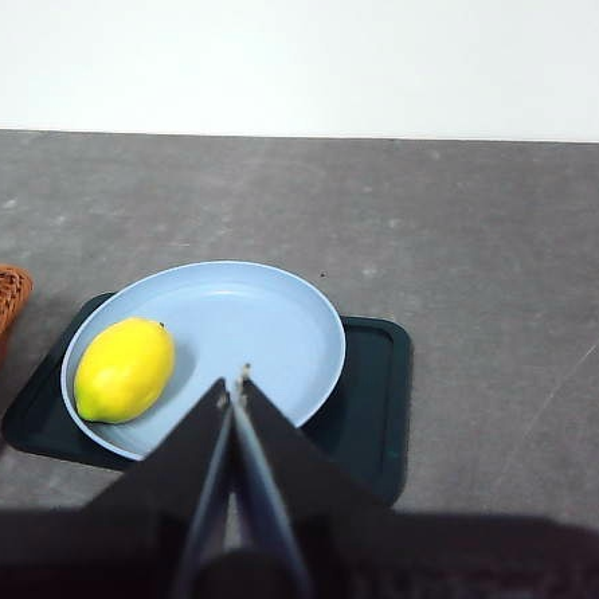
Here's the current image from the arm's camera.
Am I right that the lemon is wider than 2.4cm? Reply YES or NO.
YES.
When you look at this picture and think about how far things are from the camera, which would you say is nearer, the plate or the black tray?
The black tray.
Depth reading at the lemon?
About 38.2cm.
